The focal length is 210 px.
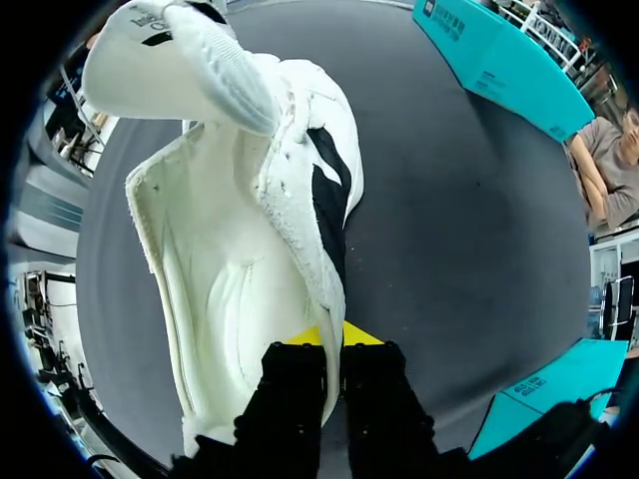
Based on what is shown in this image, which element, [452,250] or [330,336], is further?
[452,250]

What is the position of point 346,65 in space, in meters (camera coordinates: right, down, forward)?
(0.015, -0.233, 0.196)

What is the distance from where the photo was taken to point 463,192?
0.170m

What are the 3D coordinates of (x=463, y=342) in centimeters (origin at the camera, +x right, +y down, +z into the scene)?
(11.4, 8.7, 14.7)

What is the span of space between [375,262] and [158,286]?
8.11 inches

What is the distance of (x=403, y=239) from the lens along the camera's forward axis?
0.161 metres

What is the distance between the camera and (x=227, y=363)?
131mm

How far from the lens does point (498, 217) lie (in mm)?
167

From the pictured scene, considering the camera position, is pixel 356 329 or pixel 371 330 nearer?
pixel 356 329

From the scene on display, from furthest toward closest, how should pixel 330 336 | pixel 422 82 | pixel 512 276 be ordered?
pixel 422 82
pixel 512 276
pixel 330 336

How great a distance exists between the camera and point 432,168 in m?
0.173

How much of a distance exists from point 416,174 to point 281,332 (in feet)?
0.561

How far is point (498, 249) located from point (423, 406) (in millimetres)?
165

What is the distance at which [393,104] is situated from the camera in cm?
18.5

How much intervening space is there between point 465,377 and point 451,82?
37.1 centimetres

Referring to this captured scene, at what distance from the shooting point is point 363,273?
156 millimetres

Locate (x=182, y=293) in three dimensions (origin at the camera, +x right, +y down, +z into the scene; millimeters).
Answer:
(-123, 39, 133)

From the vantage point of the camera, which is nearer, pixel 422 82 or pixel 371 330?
pixel 371 330

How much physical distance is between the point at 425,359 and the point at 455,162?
18.8 cm

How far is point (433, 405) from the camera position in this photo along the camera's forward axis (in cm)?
13.6

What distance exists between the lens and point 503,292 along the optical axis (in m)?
0.154

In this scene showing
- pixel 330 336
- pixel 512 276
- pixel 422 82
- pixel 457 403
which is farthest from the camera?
pixel 422 82

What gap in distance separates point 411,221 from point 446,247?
39mm
